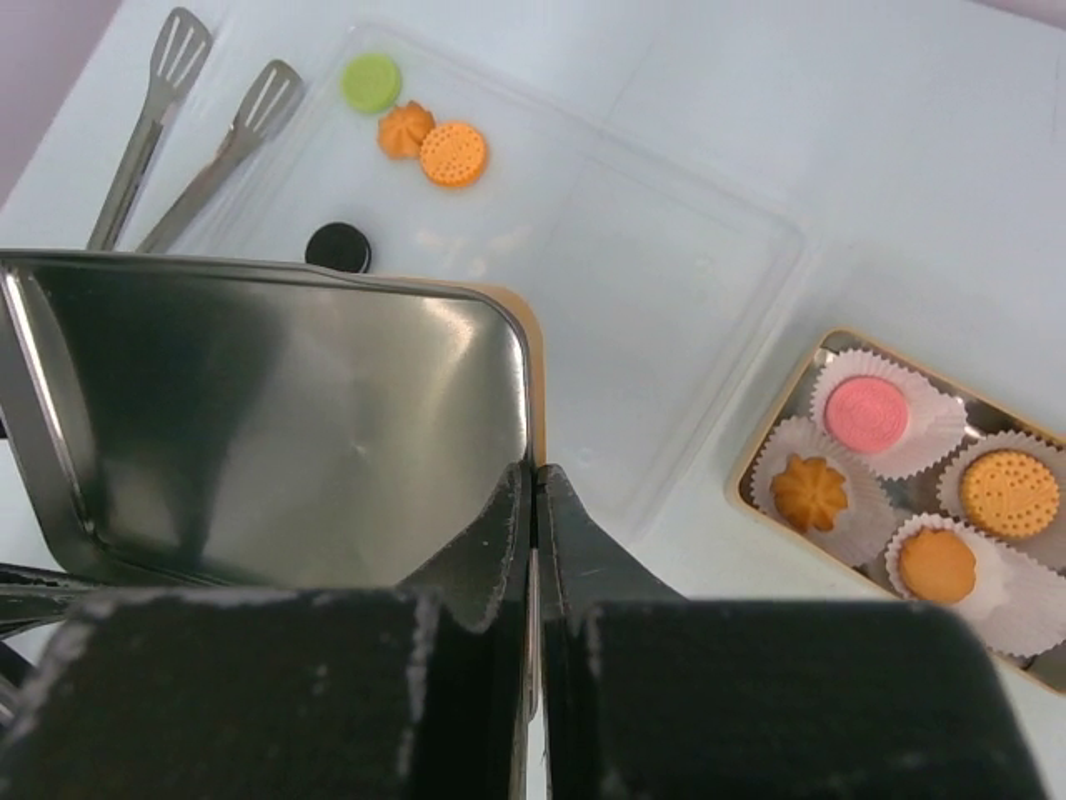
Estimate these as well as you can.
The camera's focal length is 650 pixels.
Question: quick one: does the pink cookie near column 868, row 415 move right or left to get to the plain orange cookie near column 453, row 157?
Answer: left

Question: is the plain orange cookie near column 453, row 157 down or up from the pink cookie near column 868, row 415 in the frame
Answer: up

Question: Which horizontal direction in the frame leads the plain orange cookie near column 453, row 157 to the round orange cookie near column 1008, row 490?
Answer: right

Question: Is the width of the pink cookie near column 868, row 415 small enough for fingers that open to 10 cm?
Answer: yes

